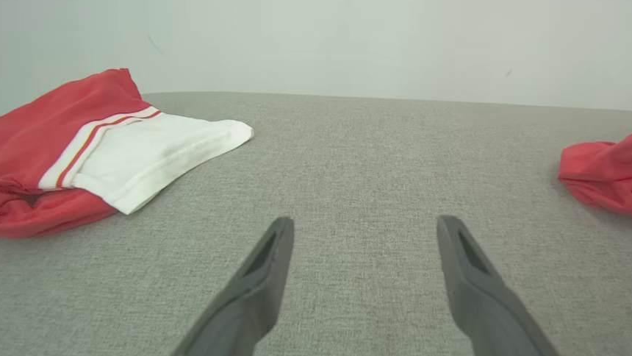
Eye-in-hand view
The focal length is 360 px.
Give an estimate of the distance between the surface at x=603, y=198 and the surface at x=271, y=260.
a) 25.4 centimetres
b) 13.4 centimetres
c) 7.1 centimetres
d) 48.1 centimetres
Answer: a
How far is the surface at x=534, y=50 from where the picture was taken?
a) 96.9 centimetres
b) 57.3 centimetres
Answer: b
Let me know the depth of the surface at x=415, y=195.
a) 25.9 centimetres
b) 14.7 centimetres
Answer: a
